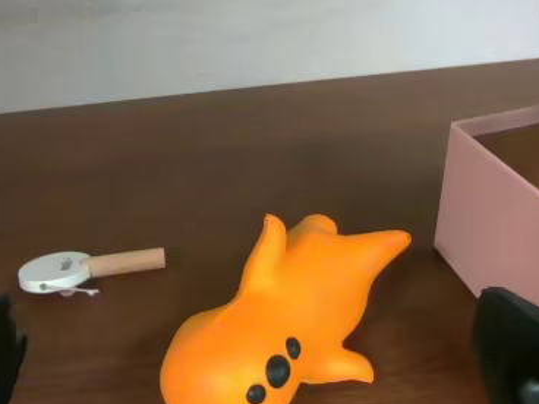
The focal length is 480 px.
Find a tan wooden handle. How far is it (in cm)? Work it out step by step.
Pixel: (138, 261)
Opposite edges: (89, 267), (164, 258)
Apparent size = sqrt((164 - 89)^2 + (267 - 258)^2) = 76 px
Actual size: about 5.3 cm
Distance = focal length * actual size / apparent size = 480 * 5.3 / 76 = 33.5 cm
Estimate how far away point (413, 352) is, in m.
0.27
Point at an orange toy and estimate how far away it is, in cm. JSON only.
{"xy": [255, 346], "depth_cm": 21.4}
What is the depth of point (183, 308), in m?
0.32
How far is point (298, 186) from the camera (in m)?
0.42
